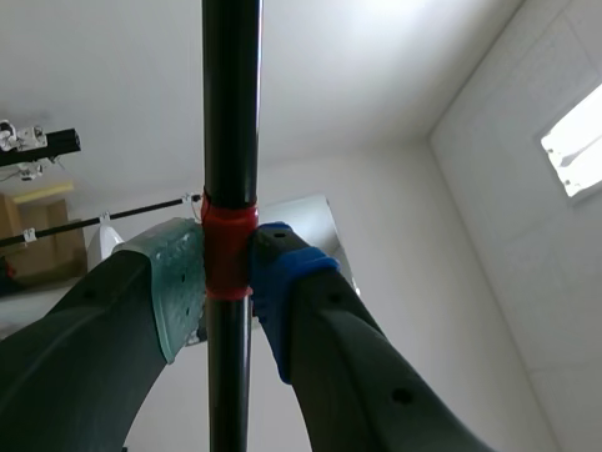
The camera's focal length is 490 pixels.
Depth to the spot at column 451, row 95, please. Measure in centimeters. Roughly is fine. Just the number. 250
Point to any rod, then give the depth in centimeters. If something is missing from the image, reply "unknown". column 230, row 78, 10 centimetres
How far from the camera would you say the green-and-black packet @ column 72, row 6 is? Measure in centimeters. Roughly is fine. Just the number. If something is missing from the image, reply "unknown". unknown
